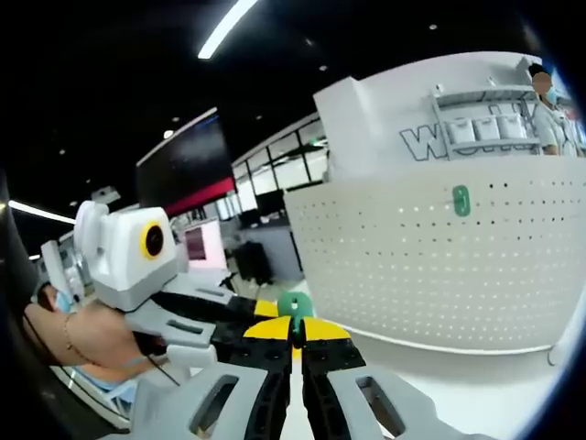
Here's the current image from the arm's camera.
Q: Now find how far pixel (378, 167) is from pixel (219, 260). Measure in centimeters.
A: I get 229.2 centimeters.
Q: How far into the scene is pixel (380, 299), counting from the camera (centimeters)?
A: It's about 35.5 centimeters away.
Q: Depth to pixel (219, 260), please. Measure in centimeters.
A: I'd estimate 78.4 centimeters.
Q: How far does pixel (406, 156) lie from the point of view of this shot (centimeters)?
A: Roughly 221.4 centimeters.
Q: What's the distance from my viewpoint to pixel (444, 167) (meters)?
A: It's about 0.205 meters away.
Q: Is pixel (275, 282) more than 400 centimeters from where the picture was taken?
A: no
